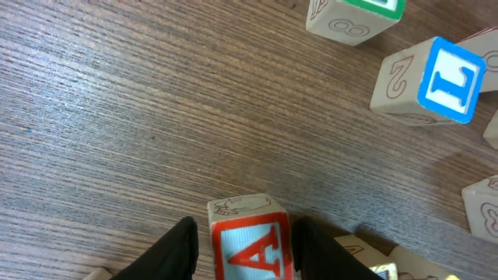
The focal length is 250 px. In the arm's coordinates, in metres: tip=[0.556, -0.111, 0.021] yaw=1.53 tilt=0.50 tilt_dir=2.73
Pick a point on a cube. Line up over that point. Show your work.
Cube: at (250, 243)
Spot straight below the gripper: (247, 229)
Gap right in the image ≈ 0.000 m
Gap up in the image ≈ -0.003 m
Image right, in the arm's axes = (cos(yaw), sin(yaw)) = (cos(1.53), sin(1.53)) = (0.041, 0.999)
Image up, in the arm's axes = (-sin(yaw), cos(yaw)) = (-0.999, 0.041)
Move = gap right × image right + gap up × image up = 0.000 × (0.041, 0.999) + (-0.003) × (-0.999, 0.041) = (0.003, 0.000) m
New position = tip + move = (0.556, -0.111) + (0.003, 0.000) = (0.559, -0.111) m
Distance to move = √(0.003² + 0.000²) = 0.003 m
Already lined up (within 0.02 m)? 0.003 < 0.02, so yes
